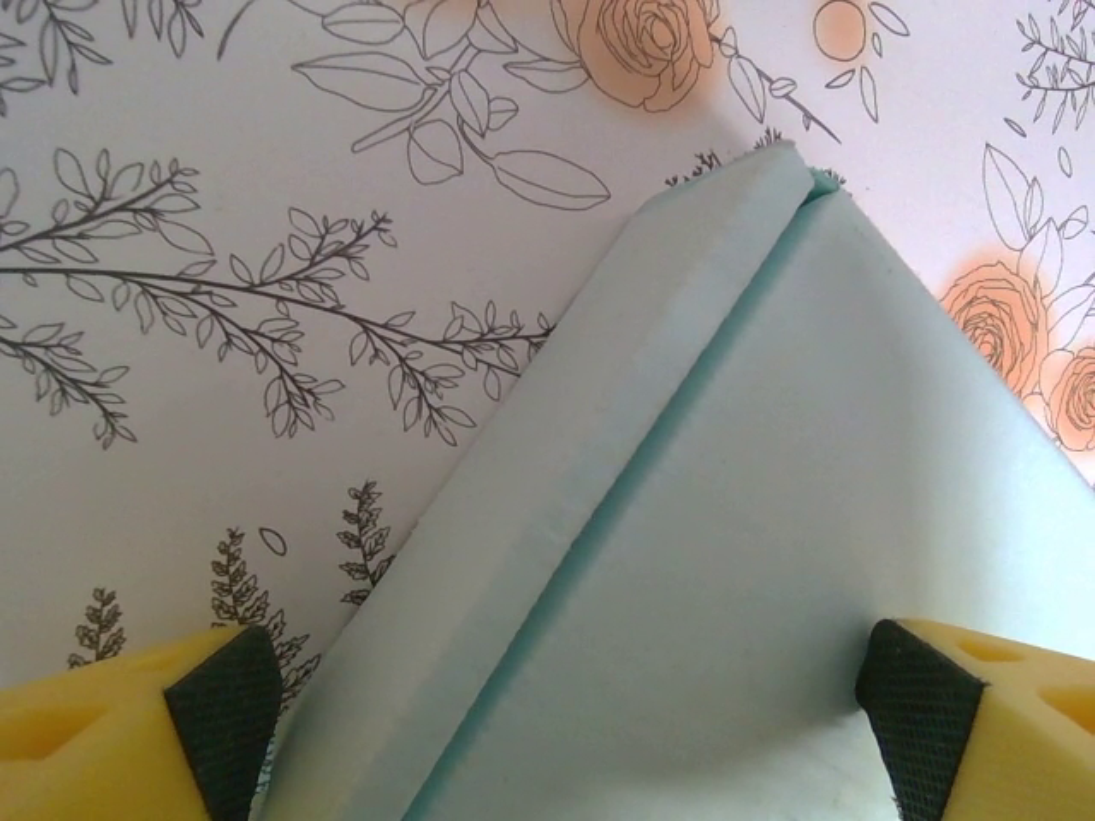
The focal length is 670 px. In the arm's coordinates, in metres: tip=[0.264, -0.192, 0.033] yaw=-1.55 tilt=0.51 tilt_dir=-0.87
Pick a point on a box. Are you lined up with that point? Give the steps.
Box: at (770, 513)
Spot straight below the gripper: (566, 655)
Offset right in the picture ≈ 0.020 m
Offset up in the picture ≈ 0.023 m
Picture right, in the arm's axes = (cos(yaw), sin(yaw)) = (cos(-1.55), sin(-1.55)) = (0.021, -1.000)
Picture up, in the arm's axes = (-sin(yaw), cos(yaw)) = (1.000, 0.021)
Move = offset right × picture right + offset up × picture up = 0.020 × (0.021, -1.000) + 0.023 × (1.000, 0.021) = (0.023, -0.020) m
Target = tip + move = (0.264, -0.192) + (0.023, -0.020) = (0.287, -0.212) m
Distance to move = √(0.023² + (-0.020)²) = 0.030 m
Lined up (within 0.02 m)? 0.030 ≥ 0.02, so no
